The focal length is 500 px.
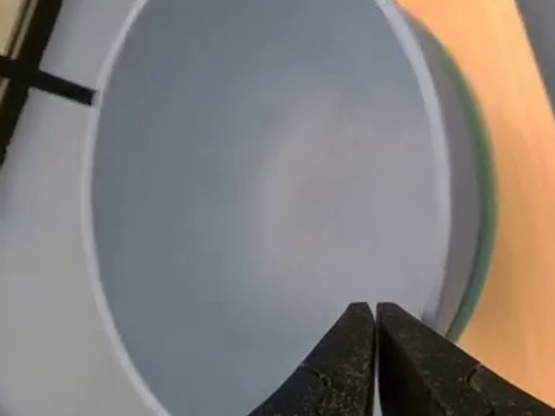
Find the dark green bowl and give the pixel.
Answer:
[480, 188]

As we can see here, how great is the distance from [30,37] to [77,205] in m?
0.144

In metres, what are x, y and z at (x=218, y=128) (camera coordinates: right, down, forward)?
(-0.020, -0.028, 0.180)

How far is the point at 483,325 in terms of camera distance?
165 millimetres

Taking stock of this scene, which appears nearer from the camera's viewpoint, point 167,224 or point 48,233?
point 167,224

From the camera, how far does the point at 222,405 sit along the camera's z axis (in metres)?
0.144

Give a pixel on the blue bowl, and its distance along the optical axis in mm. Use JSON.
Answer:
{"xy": [269, 173], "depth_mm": 182}

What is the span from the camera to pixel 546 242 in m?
0.158

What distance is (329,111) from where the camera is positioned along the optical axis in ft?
0.557

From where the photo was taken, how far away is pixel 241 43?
16.5 cm

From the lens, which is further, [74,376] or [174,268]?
[74,376]

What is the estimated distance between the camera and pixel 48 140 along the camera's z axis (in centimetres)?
37.5

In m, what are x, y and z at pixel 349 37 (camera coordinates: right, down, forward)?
(0.022, -0.051, 0.152)

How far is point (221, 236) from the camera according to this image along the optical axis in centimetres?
18.1

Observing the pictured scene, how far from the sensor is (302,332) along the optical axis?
0.541 ft

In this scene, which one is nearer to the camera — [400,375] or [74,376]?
[400,375]

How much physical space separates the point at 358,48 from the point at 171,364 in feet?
0.367

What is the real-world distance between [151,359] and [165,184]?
0.060 m

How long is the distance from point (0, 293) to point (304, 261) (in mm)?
301
